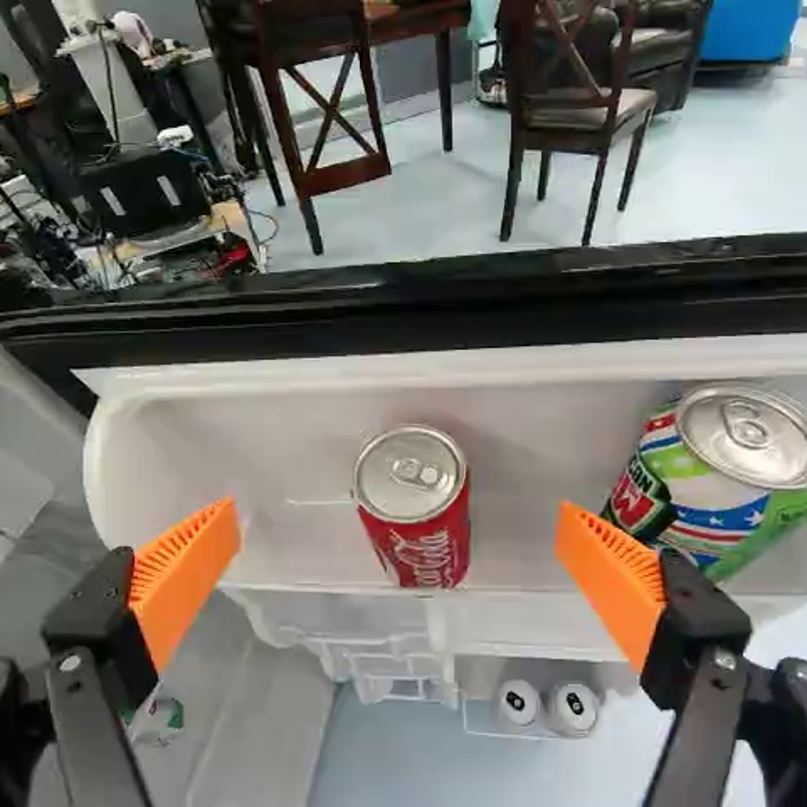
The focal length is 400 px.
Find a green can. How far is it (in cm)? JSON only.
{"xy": [735, 488], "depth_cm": 14.7}
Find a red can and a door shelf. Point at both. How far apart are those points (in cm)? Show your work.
Red can: pixel (416, 527), depth ≈ 17.3 cm
Door shelf: pixel (271, 379), depth ≈ 18.6 cm
Offset across the image ≈ 9.3 cm
Depth offset = 18.6 - 17.3 = 1.3 cm
Straight-line distance = sqrt(offset across the image^2 + depth offset^2) = sqrt(9.3^2 + 1.3^2) = 9.4 cm
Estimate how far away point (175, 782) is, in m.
0.532
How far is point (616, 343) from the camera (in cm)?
16.6
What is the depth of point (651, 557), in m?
0.136
